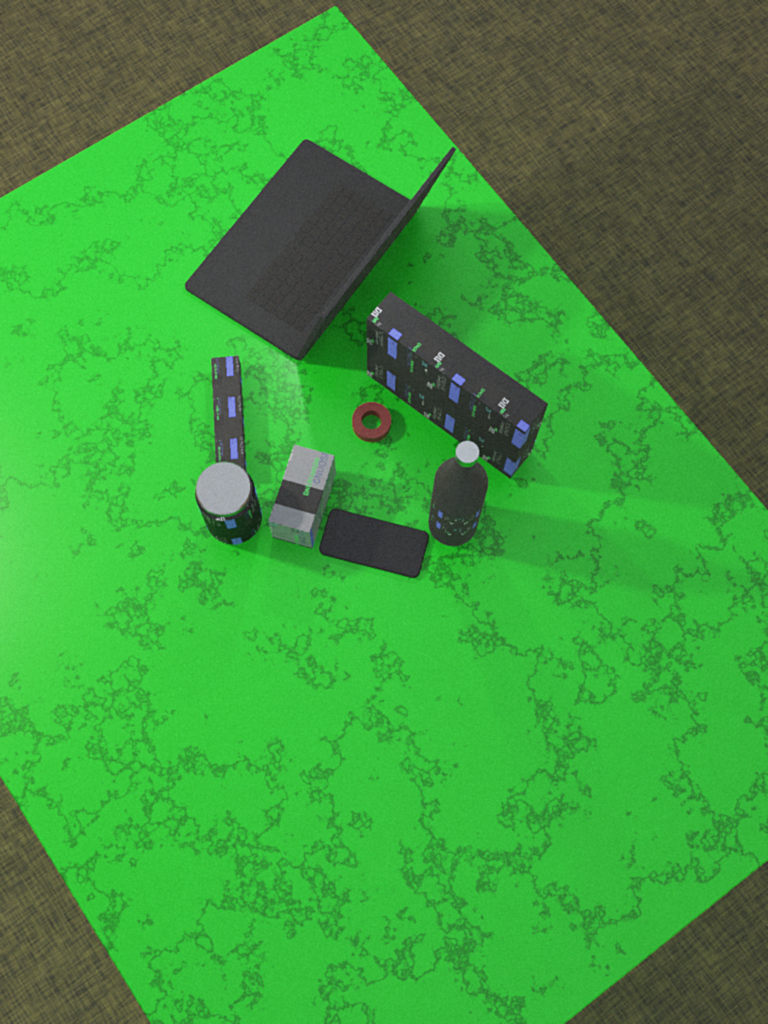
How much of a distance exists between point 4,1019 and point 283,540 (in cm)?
123.8

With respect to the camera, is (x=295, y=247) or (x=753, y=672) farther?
(x=295, y=247)

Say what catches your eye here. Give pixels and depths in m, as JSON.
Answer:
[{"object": "box", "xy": [228, 410], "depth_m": 1.880}]

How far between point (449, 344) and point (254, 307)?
1.263 feet

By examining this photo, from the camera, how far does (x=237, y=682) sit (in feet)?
5.853

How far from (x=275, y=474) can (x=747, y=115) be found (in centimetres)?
185.1

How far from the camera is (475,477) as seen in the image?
1.643 metres

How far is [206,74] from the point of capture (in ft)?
10.103

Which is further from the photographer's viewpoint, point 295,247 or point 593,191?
point 593,191

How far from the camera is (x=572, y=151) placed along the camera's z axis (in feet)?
9.901

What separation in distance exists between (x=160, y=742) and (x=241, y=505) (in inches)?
14.38

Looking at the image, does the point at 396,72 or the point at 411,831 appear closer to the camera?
the point at 411,831

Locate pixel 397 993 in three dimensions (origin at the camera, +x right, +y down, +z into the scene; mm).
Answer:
(18, 655, 1652)

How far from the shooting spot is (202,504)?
172.0 cm

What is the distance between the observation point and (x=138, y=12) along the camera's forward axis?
313.8 cm

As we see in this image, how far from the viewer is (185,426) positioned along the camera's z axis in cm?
191.1

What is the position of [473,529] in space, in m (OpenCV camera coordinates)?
(0.133, 0.026, 1.809)

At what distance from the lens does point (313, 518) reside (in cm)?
177.7
